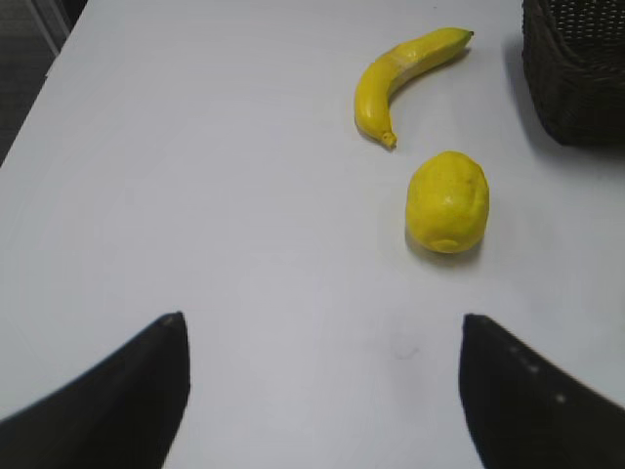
To back away from the lemon, should the gripper move toward the right or left side of the image? Answer: Left.
If a pan meant to centre the lemon went the wrong way, which edge of the view would the lemon drift toward, left or right? Answer: Right.
If the gripper moved a little to the left in this view, would it get closer to the banana? Answer: No.
